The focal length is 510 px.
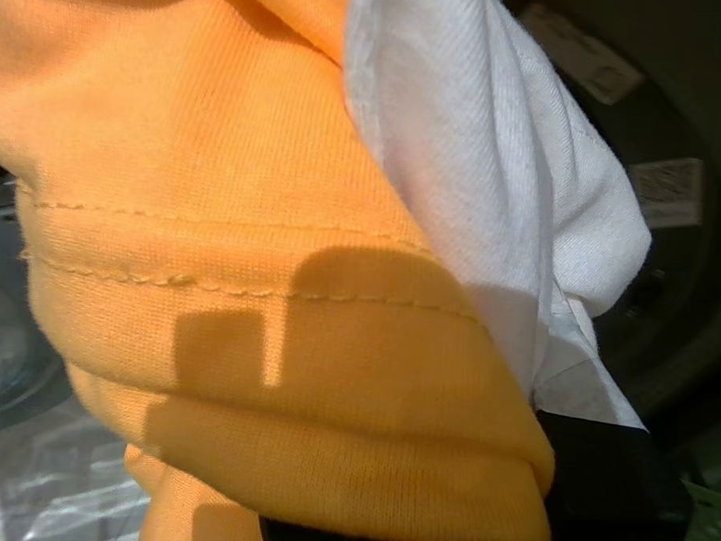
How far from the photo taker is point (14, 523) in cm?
92.6

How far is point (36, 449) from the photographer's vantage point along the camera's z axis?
3.249ft

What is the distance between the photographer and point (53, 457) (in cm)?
98.2

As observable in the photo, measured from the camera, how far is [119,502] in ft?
3.043

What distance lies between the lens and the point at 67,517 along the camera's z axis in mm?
923
